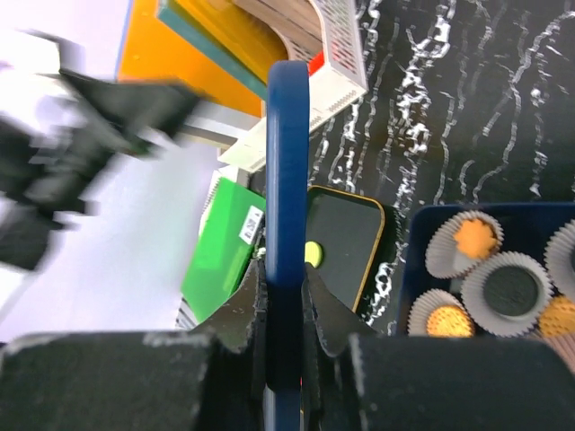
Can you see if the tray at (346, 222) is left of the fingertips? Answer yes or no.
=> No
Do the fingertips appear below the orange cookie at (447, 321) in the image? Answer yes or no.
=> No
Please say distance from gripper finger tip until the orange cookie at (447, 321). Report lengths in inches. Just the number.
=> 11.3
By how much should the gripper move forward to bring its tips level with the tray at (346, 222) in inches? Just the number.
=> 10.1
